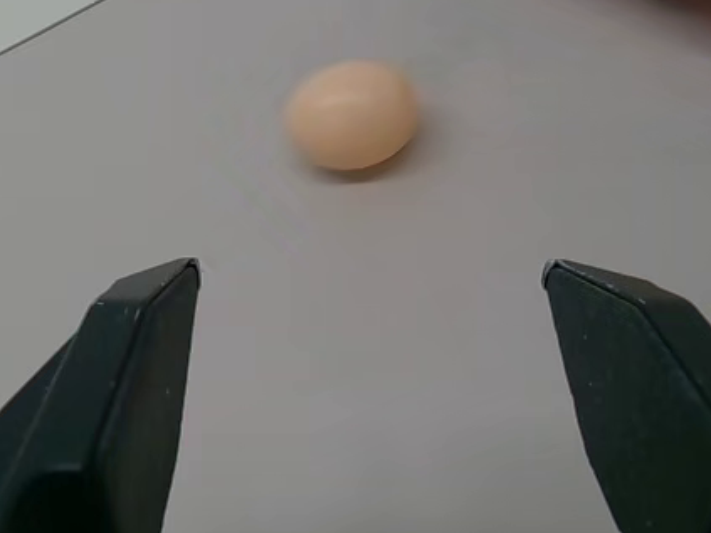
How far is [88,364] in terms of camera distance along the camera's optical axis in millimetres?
66

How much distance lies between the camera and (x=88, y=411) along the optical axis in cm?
6.1

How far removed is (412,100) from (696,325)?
0.17 metres

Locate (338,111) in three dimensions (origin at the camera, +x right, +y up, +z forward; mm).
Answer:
(-6, 53, 224)

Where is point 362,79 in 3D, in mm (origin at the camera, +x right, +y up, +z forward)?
(2, 64, 227)

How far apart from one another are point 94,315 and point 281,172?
184 mm

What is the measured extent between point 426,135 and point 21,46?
235 millimetres

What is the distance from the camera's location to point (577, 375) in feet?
0.32

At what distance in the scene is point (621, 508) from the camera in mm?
83

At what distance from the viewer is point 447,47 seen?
27.1cm

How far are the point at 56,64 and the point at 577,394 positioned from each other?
31.6 centimetres

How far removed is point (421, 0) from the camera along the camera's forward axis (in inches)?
11.41

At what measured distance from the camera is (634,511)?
3.13 inches

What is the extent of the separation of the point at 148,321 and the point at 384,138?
166 mm

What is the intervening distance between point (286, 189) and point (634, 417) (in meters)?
0.18

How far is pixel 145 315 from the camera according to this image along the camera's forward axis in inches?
2.88

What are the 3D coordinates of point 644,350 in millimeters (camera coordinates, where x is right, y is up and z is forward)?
(32, -9, 77)

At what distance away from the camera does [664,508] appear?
7.3 cm
